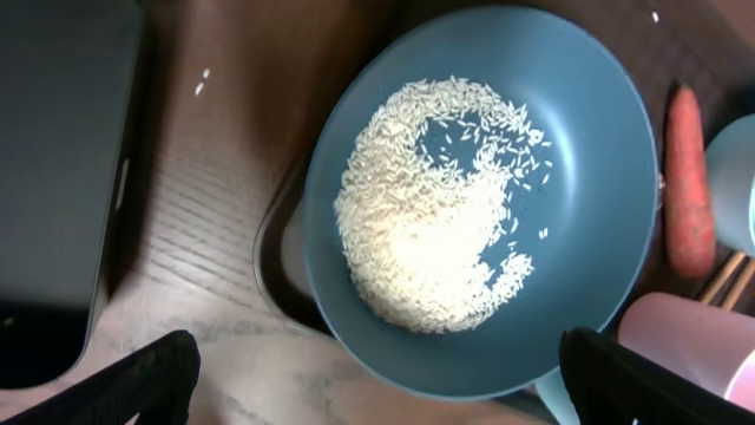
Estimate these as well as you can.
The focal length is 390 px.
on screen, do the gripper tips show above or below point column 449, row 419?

above

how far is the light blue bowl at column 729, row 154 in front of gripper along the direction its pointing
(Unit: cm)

18.0

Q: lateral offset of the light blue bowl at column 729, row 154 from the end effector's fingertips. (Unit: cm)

right by 23.8

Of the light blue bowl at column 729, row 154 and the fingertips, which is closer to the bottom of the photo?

the fingertips

